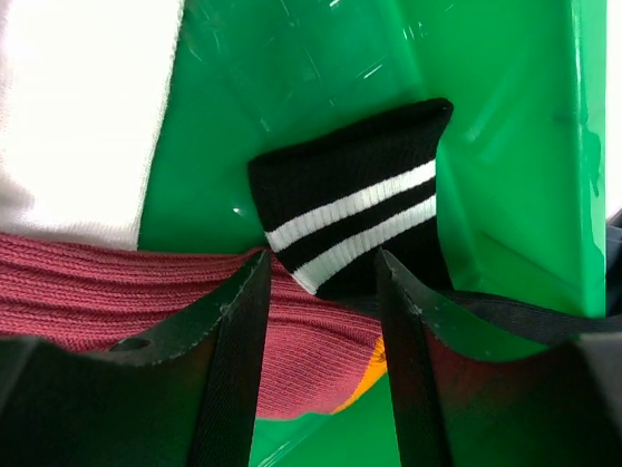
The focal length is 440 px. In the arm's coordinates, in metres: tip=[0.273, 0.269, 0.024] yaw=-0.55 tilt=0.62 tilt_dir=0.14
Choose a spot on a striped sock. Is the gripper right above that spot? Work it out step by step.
Striped sock: at (340, 196)
Going straight down, the gripper lands at: (313, 252)
Offset right in the picture ≈ 0.011 m
Offset up in the picture ≈ 0.020 m
Picture right, in the arm's axes = (cos(yaw), sin(yaw)) = (cos(-0.55), sin(-0.55)) = (0.853, -0.523)
Picture up, in the arm's axes = (-sin(yaw), cos(yaw)) = (0.523, 0.853)
Move = offset right × picture right + offset up × picture up = 0.011 × (0.853, -0.523) + 0.020 × (0.523, 0.853) = (0.020, 0.011) m
Goal = tip + move = (0.273, 0.269) + (0.020, 0.011) = (0.293, 0.280) m
Length of the move = √(0.020² + 0.011²) = 0.023 m
Lined up (within 0.02 m)? 0.023 ≥ 0.02, so no
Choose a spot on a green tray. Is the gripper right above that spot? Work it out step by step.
Green tray: at (314, 31)
Going straight down, the gripper lands at: (313, 252)
Offset right in the picture ≈ 0.006 m
Offset up in the picture ≈ 0.073 m
Picture right, in the arm's axes = (cos(yaw), sin(yaw)) = (cos(-0.55), sin(-0.55)) = (0.853, -0.523)
Picture up, in the arm's axes = (-sin(yaw), cos(yaw)) = (0.523, 0.853)
Move = offset right × picture right + offset up × picture up = 0.006 × (0.853, -0.523) + 0.073 × (0.523, 0.853) = (0.043, 0.059) m
Goal = tip + move = (0.273, 0.269) + (0.043, 0.059) = (0.316, 0.328) m
Length of the move = √(0.043² + 0.059²) = 0.073 m
Lined up (within 0.02 m)? 0.073 ≥ 0.02, so no
